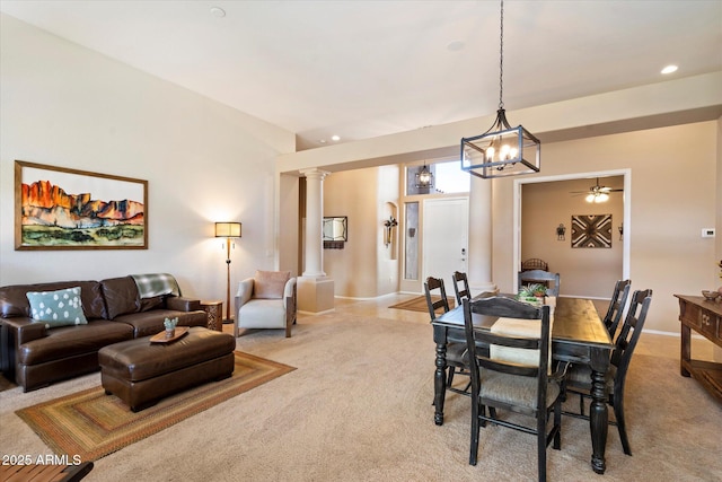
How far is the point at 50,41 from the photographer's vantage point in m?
3.55

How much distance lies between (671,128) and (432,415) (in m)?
5.50

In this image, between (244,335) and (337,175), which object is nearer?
(244,335)

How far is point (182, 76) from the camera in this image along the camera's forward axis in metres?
4.38

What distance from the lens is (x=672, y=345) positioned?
4.32 m

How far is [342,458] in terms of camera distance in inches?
77.8

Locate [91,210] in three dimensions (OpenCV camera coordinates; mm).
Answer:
(-3121, -353, 3906)

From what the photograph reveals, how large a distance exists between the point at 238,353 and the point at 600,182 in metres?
8.31

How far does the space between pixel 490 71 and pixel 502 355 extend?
3345mm

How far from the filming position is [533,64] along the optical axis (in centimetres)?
380

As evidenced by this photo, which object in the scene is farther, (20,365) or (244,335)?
(244,335)

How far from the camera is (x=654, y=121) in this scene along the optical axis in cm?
347

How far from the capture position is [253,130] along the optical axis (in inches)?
225

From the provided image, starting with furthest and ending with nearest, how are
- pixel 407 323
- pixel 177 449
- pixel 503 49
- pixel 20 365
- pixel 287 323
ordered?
pixel 407 323
pixel 287 323
pixel 503 49
pixel 20 365
pixel 177 449

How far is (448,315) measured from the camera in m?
2.50

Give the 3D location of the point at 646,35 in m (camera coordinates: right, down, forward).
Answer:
(2.75, -1.97, 3.23)

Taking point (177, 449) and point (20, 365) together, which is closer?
point (177, 449)

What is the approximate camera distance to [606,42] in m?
3.36

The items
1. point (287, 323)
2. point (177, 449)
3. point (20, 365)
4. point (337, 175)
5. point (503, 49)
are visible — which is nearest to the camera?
point (177, 449)

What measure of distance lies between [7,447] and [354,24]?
4.11 meters

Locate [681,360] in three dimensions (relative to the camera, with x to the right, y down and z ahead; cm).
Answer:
(313, 117, 328)

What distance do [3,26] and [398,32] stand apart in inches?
151

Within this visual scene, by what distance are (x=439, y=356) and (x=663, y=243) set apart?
15.4 feet
